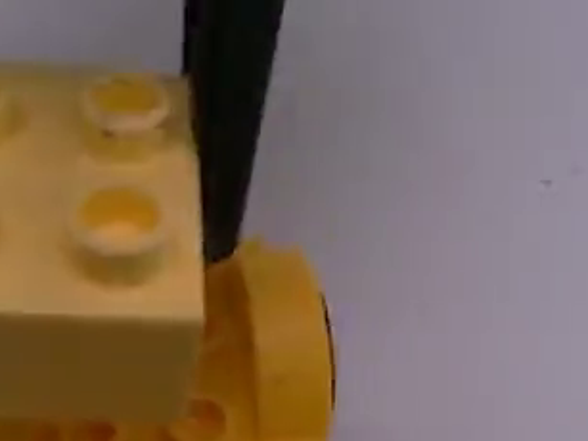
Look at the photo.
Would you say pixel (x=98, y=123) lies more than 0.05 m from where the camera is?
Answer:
yes
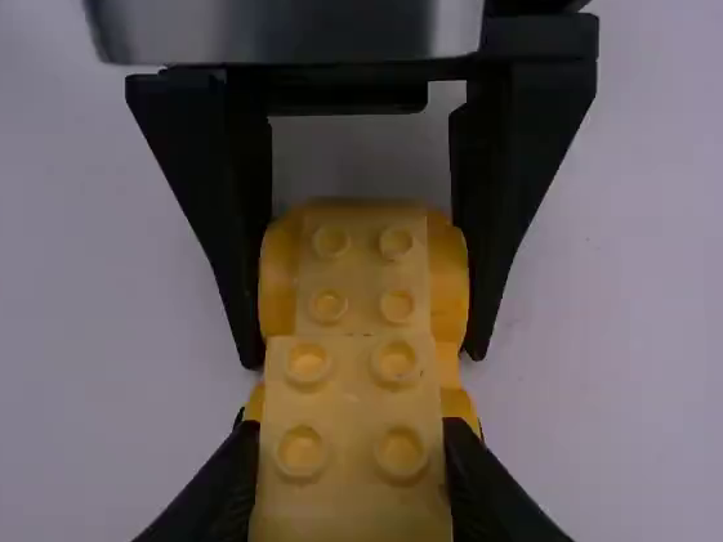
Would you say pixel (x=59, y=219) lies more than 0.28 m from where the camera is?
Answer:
no
